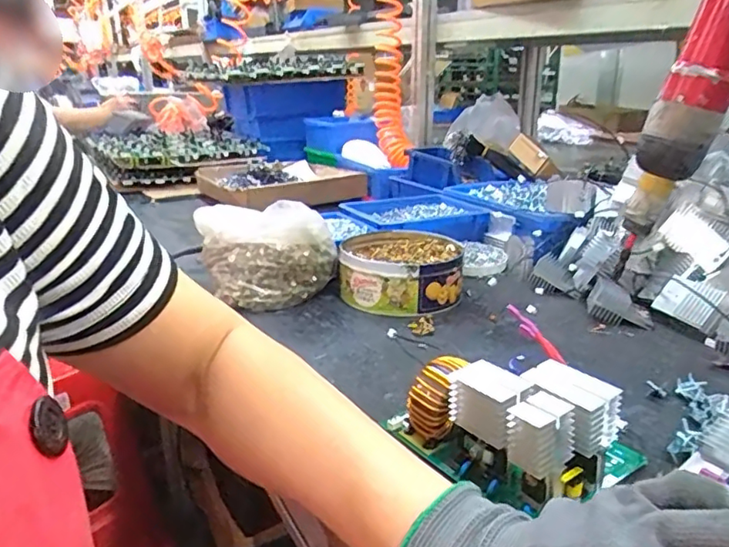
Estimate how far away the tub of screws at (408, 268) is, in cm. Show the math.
Edges: (338, 272), (463, 272)
Physical size ≈ 15.3 cm
Size in pixels = 463 - 338 = 125 px
Focal length ≈ 580 px
Depth = focal length * physical size / size in pixels = 580 * 15.3 / 125 = 71.0 cm
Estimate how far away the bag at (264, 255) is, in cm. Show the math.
Edges: (201, 255), (337, 255)
Physical size ≈ 16.7 cm
Size in pixels = 337 - 201 = 136 px
Depth = focal length * physical size / size in pixels = 580 * 16.7 / 136 = 71.2 cm
